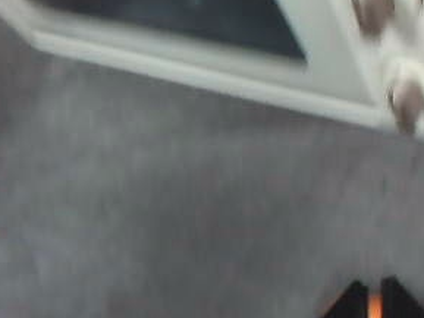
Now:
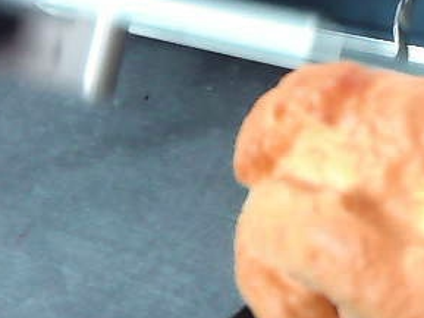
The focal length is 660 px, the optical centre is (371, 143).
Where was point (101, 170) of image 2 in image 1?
[76, 173]
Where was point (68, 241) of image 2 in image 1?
[43, 233]
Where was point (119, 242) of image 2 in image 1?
[87, 235]
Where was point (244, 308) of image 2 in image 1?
on the gripper
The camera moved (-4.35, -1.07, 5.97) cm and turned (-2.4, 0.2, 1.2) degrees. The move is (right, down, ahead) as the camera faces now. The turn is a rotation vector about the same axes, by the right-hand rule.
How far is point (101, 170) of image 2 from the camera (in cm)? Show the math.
Same point in image 1: (76, 173)
Lens distortion: small
Corrected for the turn = (76, 173) rotated by (2.4, -0.2, -1.2) degrees = (74, 152)
Shift in x = 74 - 101 = -27 px
Pixels from centre = 74 - 371 = -297 px
Depth = (focal length × move right - pixels from centre × move ahead) / shift = (660 × (-4.35) - (-297) × 5.97) / (-27) = (-2871 - (-1773.09)) / (-27) = -1097.91 / (-27) = 40.7 cm
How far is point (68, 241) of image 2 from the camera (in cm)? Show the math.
Same point in image 1: (43, 233)
Lens distortion: small
Corrected for the turn = (43, 233) rotated by (2.4, -0.2, -1.2) degrees = (43, 212)
Shift in y = 212 - 241 = -29 px
Pixels from centre = 212 - 143 = 69 px
Depth = (focal length × move down - pixels from centre × move ahead) / shift = (660 × (-1.07) - 69 × 5.97) / (-29) = (-706.2 - 411.93) / (-29) = -1118.13 / (-29) = 38.6 cm
